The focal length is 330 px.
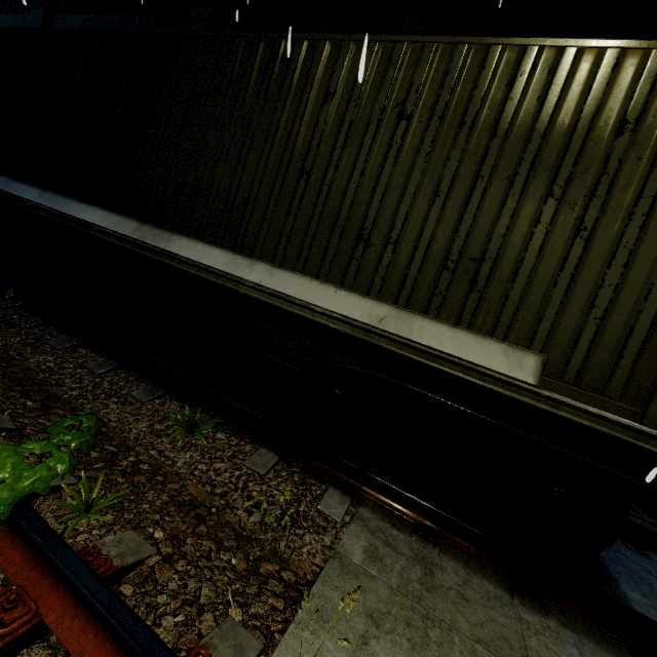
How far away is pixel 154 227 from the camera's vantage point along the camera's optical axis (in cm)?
412

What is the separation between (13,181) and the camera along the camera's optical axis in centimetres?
530

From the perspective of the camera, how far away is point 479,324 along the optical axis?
2.79 metres

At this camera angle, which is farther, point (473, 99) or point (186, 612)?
point (473, 99)

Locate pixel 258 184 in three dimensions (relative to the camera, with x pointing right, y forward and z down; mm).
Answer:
(-774, 3617, -1588)

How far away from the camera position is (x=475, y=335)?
272 centimetres

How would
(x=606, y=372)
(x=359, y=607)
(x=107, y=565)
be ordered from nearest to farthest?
(x=107, y=565)
(x=359, y=607)
(x=606, y=372)

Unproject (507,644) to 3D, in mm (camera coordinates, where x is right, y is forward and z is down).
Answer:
(1085, 1990, 1912)

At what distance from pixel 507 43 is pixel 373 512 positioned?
161 inches

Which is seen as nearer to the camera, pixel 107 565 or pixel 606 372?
pixel 107 565

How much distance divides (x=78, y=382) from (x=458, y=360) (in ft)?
12.5

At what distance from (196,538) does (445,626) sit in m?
1.61

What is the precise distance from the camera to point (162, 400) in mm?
3578

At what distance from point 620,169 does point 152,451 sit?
434cm

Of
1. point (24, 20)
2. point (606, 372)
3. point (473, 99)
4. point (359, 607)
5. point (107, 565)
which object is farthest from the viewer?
point (24, 20)

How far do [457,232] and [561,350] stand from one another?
125 centimetres

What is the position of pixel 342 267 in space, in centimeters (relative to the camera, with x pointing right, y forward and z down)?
(14, 326, -61)

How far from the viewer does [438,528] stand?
2.79 meters

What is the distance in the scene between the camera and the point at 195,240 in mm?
3873

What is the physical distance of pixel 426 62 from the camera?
297cm

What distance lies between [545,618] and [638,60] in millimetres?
4083

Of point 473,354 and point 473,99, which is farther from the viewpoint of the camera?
point 473,99

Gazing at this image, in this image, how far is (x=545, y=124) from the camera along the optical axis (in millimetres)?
2611
